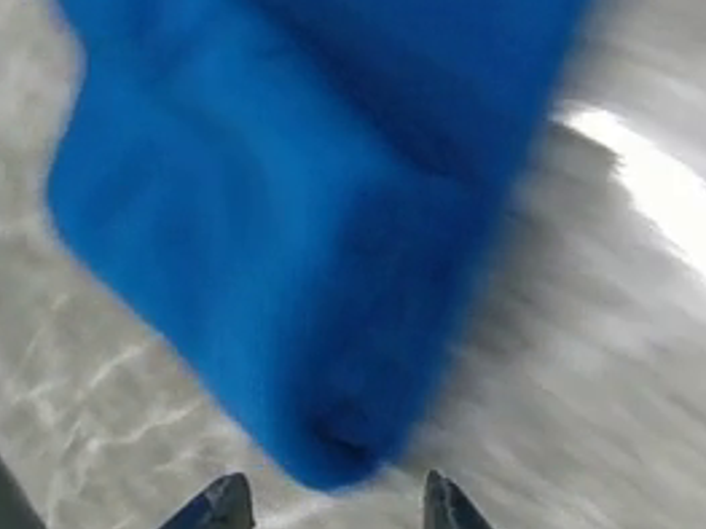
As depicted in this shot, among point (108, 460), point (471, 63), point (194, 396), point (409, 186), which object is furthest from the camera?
point (108, 460)

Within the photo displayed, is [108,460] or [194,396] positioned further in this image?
[108,460]

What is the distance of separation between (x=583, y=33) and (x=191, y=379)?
0.189m

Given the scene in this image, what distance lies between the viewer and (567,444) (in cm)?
27.1

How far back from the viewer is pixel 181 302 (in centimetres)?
31.7

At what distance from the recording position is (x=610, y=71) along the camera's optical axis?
254 mm

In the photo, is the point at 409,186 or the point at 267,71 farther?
the point at 267,71

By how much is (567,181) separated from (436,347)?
0.188 ft

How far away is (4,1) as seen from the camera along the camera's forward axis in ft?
1.400

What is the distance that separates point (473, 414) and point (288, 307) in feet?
0.215

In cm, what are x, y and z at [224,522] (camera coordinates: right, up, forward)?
(-1.5, -3.1, 12.4)

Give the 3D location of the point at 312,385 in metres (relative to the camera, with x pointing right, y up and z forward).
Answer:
(-0.010, -0.032, 0.274)

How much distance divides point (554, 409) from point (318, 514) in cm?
10.1

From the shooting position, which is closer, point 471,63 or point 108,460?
point 471,63

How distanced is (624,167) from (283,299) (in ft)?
0.288

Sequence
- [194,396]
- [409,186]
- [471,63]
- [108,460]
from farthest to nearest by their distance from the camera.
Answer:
[108,460] → [194,396] → [471,63] → [409,186]

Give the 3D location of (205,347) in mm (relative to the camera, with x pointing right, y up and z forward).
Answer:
(-42, -24, 302)

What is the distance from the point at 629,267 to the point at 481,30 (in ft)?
0.229

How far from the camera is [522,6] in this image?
263mm

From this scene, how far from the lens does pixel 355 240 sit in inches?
9.97

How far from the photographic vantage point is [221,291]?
11.65 inches

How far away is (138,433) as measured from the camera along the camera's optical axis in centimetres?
40.1

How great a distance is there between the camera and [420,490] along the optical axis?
307 millimetres
